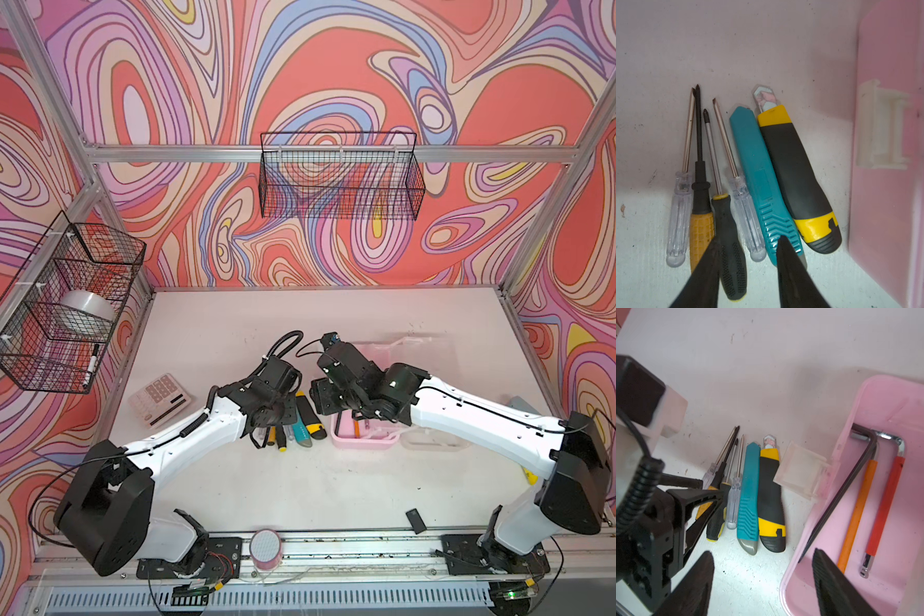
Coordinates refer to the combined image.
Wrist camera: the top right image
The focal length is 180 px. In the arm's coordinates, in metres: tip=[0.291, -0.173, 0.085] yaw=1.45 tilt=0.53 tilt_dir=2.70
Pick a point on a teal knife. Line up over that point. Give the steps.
Teal knife: at (755, 171)
Going straight down, the gripper lands at: (732, 211)
Gap right in the image ≈ 0.021 m
Gap up in the image ≈ 0.034 m
Image right, in the arm's axes = (cos(yaw), sin(yaw)) = (cos(1.45), sin(1.45)) = (0.121, 0.993)
Image up, in the arm's axes = (-sin(yaw), cos(yaw)) = (-0.993, 0.121)
Move = gap right × image right + gap up × image up = 0.021 × (0.121, 0.993) + 0.034 × (-0.993, 0.121) = (-0.031, 0.025) m
Goal = tip + move = (0.291, -0.173) + (-0.031, 0.025) = (0.260, -0.148) m
Distance to move = √((-0.031)² + 0.025²) = 0.040 m
Lined up to begin with (within 0.02 m)? 0.040 ≥ 0.02, so no
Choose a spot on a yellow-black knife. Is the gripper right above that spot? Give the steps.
Yellow-black knife: at (796, 173)
Going straight down, the gripper lands at: (732, 211)
Gap right in the image ≈ 0.059 m
Gap up in the image ≈ 0.030 m
Image right, in the arm's axes = (cos(yaw), sin(yaw)) = (cos(1.45), sin(1.45)) = (0.121, 0.993)
Image up, in the arm's axes = (-sin(yaw), cos(yaw)) = (-0.993, 0.121)
Move = gap right × image right + gap up × image up = 0.059 × (0.121, 0.993) + 0.030 × (-0.993, 0.121) = (-0.023, 0.062) m
Goal = tip + move = (0.291, -0.173) + (-0.023, 0.062) = (0.268, -0.111) m
Distance to move = √((-0.023)² + 0.062²) = 0.066 m
Lined up (within 0.02 m)? 0.066 ≥ 0.02, so no
